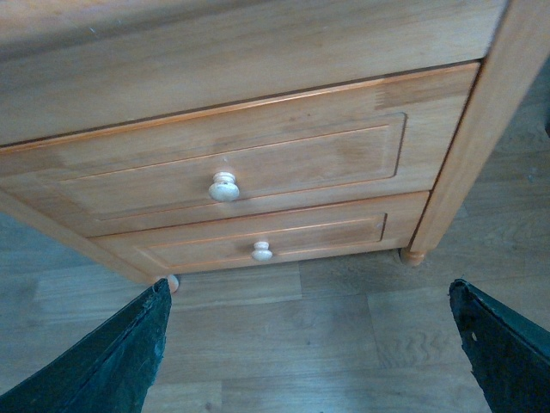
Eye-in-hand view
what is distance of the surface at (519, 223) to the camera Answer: 54.9 centimetres
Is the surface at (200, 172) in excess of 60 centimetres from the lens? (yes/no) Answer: no
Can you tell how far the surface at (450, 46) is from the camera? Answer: 19.0 centimetres
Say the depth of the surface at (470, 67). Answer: 20.3 centimetres
